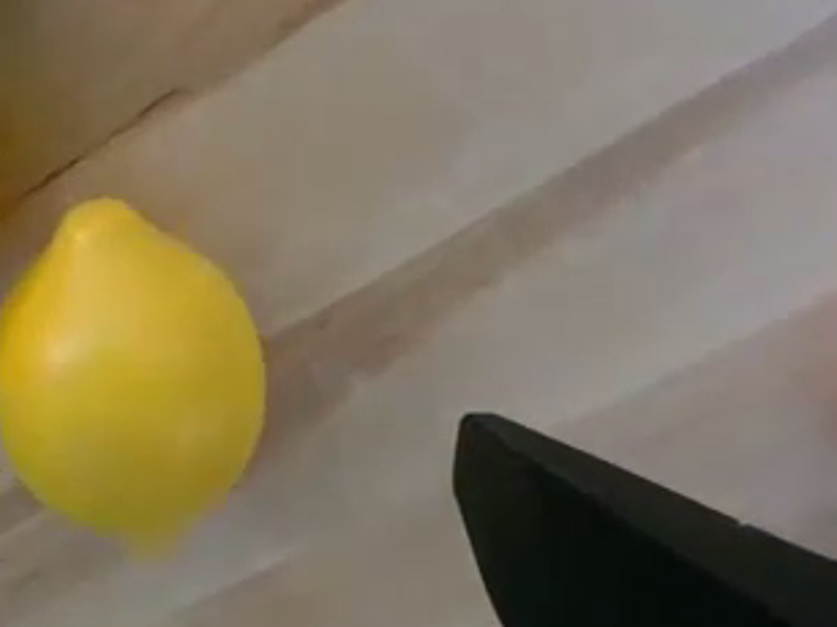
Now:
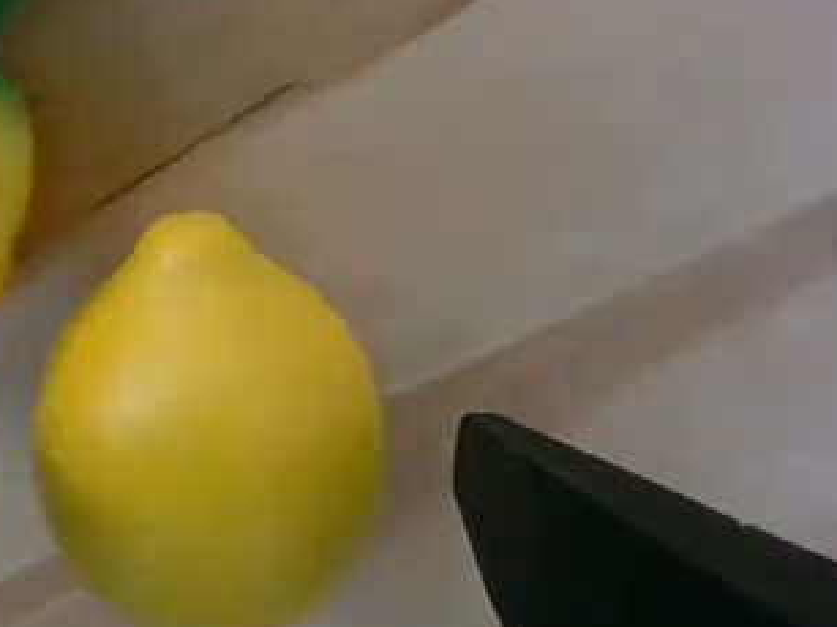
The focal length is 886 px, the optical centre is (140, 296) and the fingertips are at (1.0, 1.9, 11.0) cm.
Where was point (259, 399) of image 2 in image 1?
[157, 343]
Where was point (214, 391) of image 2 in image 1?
[123, 340]
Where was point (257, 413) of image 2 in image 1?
[157, 353]
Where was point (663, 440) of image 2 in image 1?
[483, 350]
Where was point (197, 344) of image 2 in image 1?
[109, 306]
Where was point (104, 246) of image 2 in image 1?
[39, 226]
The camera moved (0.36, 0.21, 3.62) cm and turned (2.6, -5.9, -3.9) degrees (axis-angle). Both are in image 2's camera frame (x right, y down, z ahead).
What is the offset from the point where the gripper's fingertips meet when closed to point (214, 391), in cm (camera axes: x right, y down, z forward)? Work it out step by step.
In image 1: (123, 340)
Lens distortion: small, but there's too little parallax to triangulate reliably
Depth by eye ≈ 11.3 cm
Right of the camera = (x - centre x) · depth / focal length = (214 - 140) · 11.3 / 886 = 0.9 cm
Down from the camera = (y - centre y) · depth / focal length = (391 - 296) · 11.3 / 886 = 1.2 cm
Offset = (right, down, depth) - fingertips = (0.9, 1.2, 11.3) - (1.0, 1.9, 11.0) = (-0.1, -0.7, 0.3) cm
Between the fingers? maybe
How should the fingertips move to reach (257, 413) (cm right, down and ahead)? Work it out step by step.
In image 1: (157, 353)
Lens distortion: small
With the camera's turn undone = (157, 353) rotated by (-2.6, 5.9, 3.9) degrees = (244, 398)
Parallax in y = 398 - 413 = -15 px
Pixels from centre = 398 - 296 = 102 px
Depth = (focal length · move down - pixels from centre · move ahead) / parallax = (886 · 0.21 - 102 · 3.62) / (-15) = (186.06 - 369.24) / (-15) = -183.18 / (-15) = 12.2 cm
Right of the camera = (x - centre x) · depth / focal length = (257 - 140) · 12.2 / 886 = 1.6 cm
Down from the camera = (y - centre y) · depth / focal length = (413 - 296) · 12.2 / 886 = 1.6 cm
Offset = (right, down, depth) - fingertips = (1.6, 1.6, 12.2) - (1.0, 1.9, 11.0) = (0.6, -0.3, 1.2) cm
Between the fingers? maybe
